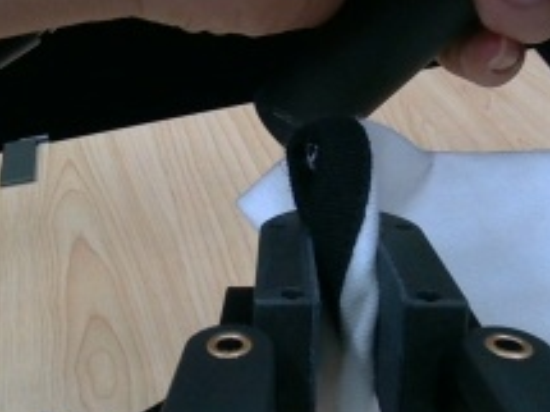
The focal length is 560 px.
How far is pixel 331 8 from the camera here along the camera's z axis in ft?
0.300

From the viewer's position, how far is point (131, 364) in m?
0.245

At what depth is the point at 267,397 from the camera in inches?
2.91

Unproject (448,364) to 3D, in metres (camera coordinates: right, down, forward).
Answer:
(0.029, 0.027, 0.092)

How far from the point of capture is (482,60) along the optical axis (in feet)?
0.331

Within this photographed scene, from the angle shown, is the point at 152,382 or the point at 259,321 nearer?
the point at 259,321

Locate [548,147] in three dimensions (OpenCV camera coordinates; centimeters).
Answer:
(17.7, -3.8, 35.7)

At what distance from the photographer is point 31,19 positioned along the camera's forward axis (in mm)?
68

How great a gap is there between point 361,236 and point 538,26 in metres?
0.050

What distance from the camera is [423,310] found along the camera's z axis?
0.296 ft

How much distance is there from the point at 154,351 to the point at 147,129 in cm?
18.1

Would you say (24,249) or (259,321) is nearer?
(259,321)

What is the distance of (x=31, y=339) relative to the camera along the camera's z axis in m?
0.257

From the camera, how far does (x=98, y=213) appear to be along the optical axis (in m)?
0.321

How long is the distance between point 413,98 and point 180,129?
169 millimetres

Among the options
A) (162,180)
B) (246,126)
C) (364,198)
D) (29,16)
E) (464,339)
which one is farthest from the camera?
(246,126)

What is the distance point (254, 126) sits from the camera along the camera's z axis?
1.251 ft

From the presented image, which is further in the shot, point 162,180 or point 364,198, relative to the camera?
point 162,180

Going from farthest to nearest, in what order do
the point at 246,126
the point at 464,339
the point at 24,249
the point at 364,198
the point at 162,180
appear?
1. the point at 246,126
2. the point at 162,180
3. the point at 24,249
4. the point at 364,198
5. the point at 464,339

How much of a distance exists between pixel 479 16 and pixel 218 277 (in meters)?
0.208

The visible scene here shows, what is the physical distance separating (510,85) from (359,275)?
13.98 inches

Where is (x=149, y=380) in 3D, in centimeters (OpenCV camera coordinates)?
(-5.4, 7.6, 23.9)

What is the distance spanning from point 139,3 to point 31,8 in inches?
0.50
